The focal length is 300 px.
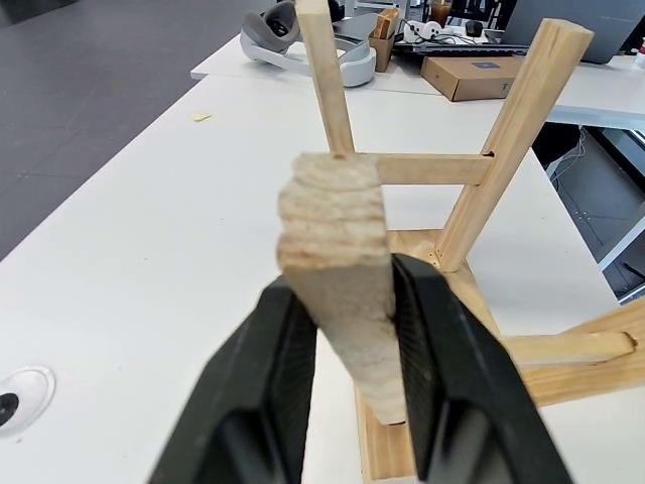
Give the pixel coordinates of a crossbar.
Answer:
(424, 166)

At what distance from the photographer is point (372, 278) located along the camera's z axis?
69mm

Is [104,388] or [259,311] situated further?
[104,388]

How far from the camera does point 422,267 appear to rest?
8.1cm

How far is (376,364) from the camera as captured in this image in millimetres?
101

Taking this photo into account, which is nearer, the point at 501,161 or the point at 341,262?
the point at 341,262

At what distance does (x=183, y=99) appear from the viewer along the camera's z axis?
0.628 metres

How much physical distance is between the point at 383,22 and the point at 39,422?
88.1cm

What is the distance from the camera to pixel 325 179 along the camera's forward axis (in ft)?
0.250

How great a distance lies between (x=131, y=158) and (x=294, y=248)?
0.549 m

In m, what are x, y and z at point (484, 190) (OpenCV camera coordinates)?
(0.113, -0.054, 0.242)

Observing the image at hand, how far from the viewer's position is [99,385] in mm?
267

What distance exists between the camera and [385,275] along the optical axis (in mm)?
69

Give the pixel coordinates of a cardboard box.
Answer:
(482, 76)

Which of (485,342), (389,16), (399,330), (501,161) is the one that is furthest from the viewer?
(389,16)

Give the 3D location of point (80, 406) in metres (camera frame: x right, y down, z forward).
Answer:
(-0.219, 0.125, 0.254)

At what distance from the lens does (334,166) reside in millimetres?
78

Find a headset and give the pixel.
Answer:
[275,26]

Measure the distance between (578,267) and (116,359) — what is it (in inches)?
20.08

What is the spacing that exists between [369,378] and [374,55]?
2.577ft
